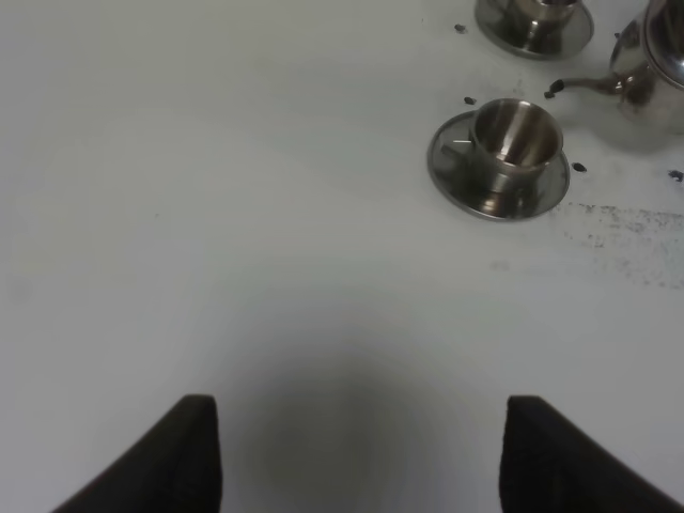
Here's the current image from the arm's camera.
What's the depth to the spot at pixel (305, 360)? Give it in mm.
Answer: About 366 mm from the camera.
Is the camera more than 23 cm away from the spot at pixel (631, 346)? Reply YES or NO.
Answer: YES
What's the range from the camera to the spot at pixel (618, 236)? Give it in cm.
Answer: 43.4 cm from the camera.
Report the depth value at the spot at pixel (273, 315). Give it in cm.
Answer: About 37.8 cm.
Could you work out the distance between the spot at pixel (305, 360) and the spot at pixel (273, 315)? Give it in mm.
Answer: About 34 mm, straight-line.
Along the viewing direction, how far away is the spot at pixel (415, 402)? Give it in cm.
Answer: It's roughly 35.9 cm from the lens.
